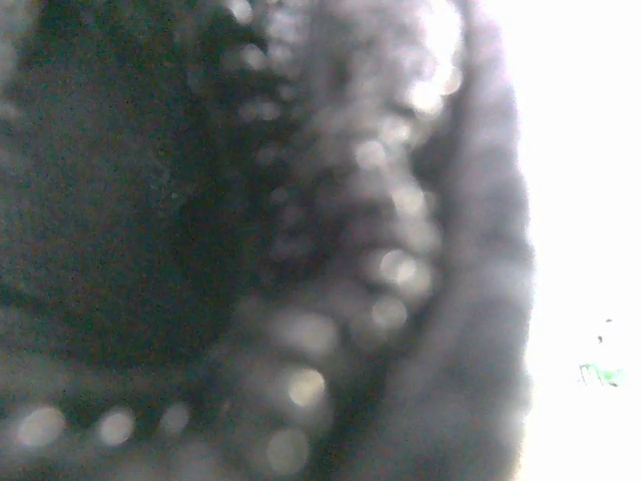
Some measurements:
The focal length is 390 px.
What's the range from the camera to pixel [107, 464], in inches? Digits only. 1.4
